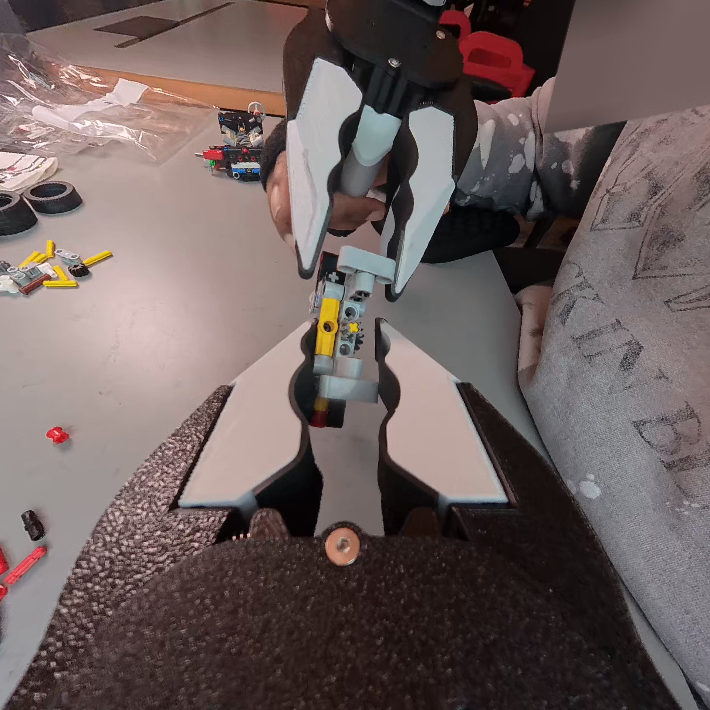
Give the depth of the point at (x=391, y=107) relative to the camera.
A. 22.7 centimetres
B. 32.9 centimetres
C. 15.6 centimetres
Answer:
C
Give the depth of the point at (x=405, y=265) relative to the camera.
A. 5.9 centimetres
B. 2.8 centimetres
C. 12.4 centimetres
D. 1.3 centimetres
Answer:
C
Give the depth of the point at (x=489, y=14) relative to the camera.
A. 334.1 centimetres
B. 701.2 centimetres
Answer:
A
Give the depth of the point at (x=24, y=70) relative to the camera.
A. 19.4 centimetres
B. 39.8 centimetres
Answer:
B
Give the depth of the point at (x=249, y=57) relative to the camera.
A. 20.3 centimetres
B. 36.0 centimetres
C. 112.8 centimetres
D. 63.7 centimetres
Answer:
D
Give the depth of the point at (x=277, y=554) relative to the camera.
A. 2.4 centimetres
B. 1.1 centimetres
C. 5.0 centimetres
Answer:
C
